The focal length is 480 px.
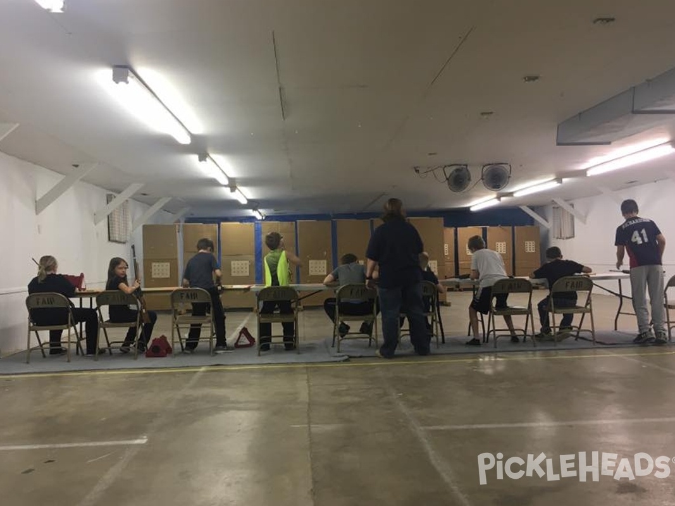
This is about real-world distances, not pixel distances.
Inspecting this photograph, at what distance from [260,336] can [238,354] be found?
35 cm

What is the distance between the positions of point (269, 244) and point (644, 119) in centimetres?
460

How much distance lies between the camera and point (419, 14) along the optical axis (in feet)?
11.1

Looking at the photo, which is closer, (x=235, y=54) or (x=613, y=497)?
(x=613, y=497)

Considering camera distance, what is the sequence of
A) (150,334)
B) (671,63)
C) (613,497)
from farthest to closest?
(150,334) > (671,63) > (613,497)

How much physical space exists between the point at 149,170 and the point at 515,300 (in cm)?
951

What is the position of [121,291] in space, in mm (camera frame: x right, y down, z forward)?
(-2545, 457, 5577)

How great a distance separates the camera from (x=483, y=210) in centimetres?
1779

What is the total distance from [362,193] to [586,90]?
24.8 ft

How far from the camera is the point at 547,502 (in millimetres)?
2292

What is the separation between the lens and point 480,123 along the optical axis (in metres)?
6.29

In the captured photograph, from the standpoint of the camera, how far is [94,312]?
599 centimetres

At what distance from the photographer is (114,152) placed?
278 inches

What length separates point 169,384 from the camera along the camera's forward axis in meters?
4.58

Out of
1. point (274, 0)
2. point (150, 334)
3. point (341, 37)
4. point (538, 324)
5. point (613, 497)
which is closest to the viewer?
point (613, 497)

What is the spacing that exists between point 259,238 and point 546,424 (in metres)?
9.89

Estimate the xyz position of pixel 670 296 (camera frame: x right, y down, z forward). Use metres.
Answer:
(7.70, 1.02, 11.34)

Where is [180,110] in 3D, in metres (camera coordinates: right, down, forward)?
(-1.75, -1.59, 5.31)

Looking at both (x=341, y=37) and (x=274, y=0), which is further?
(x=341, y=37)

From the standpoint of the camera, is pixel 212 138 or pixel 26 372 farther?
pixel 212 138

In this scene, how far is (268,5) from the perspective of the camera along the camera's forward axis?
3145 millimetres

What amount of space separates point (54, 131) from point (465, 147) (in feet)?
18.9

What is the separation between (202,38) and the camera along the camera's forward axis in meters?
3.58
